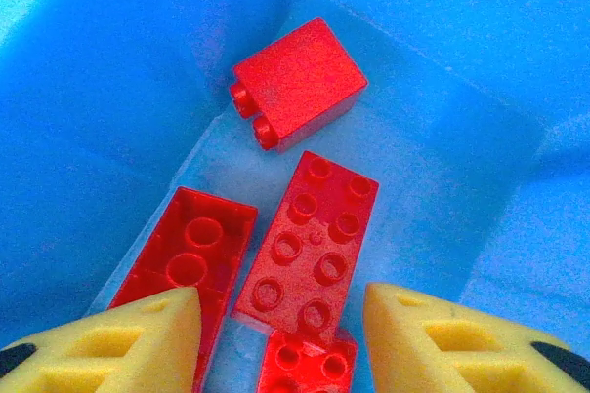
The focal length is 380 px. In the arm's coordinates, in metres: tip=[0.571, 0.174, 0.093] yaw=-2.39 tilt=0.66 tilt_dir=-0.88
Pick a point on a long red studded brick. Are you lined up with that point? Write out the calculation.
Long red studded brick: at (308, 248)
Where the gripper would land if lowered straight down: (278, 289)
Error right in the image ≈ 0.010 m
Error up in the image ≈ 0.012 m
Image right, in the arm's axes = (cos(yaw), sin(yaw)) = (cos(-2.39), sin(-2.39)) = (-0.731, -0.683)
Image up, in the arm's axes = (-sin(yaw), cos(yaw)) = (0.683, -0.731)
Move = error right · image right + error up · image up = 0.010 · (-0.731, -0.683) + 0.012 · (0.683, -0.731) = (0.001, -0.016) m
Goal = tip + move = (0.571, 0.174) + (0.001, -0.016) = (0.572, 0.158) m
Distance to move = √(0.001² + (-0.016)²) = 0.016 m
Lined up (within 0.02 m)? 0.016 < 0.02, so yes
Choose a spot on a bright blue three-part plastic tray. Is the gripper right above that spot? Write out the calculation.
Bright blue three-part plastic tray: at (82, 71)
Where the gripper would land if lowered straight down: (278, 289)
Error right in the image ≈ -0.041 m
Error up in the image ≈ 0.050 m
Image right, in the arm's axes = (cos(yaw), sin(yaw)) = (cos(-2.39), sin(-2.39)) = (-0.731, -0.683)
Image up, in the arm's axes = (-sin(yaw), cos(yaw)) = (0.683, -0.731)
Move = error right · image right + error up · image up = -0.041 · (-0.731, -0.683) + 0.050 · (0.683, -0.731) = (0.064, -0.009) m
Goal = tip + move = (0.571, 0.174) + (0.064, -0.009) = (0.635, 0.165) m
Distance to move = √(0.064² + (-0.009)²) = 0.065 m
Lined up (within 0.02 m)? 0.065 ≥ 0.02, so no
